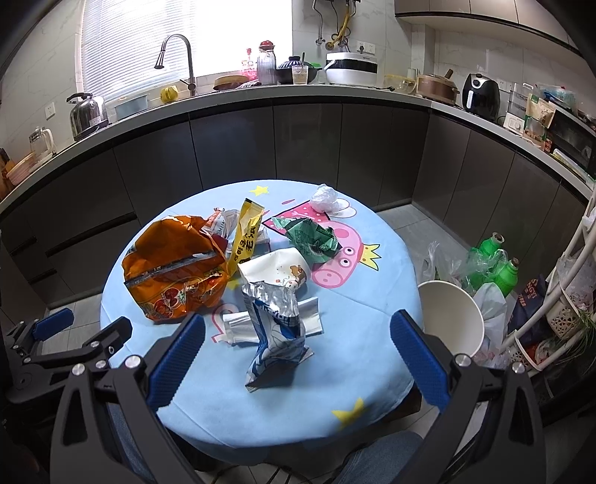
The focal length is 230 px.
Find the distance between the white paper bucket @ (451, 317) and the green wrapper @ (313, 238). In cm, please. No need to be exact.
I'd say 40 centimetres.
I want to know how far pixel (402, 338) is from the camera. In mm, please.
It's about 95 millimetres away.
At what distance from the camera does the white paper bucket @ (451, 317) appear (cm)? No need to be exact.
The white paper bucket @ (451, 317) sits about 45 centimetres away.
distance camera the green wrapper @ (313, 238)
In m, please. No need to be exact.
About 0.36 metres.
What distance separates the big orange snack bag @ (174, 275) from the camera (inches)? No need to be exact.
It's roughly 11 inches from the lens.
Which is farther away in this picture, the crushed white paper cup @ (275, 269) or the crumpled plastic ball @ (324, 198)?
That's the crumpled plastic ball.
